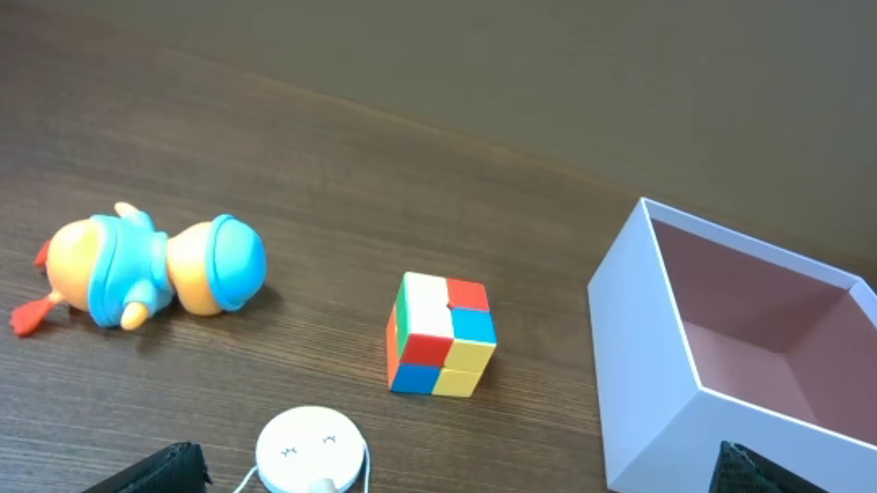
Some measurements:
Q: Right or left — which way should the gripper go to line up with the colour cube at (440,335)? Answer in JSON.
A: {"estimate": "left"}
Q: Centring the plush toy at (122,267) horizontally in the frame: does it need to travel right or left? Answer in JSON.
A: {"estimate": "right"}
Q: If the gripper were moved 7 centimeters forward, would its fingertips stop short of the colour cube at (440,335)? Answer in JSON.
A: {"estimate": true}
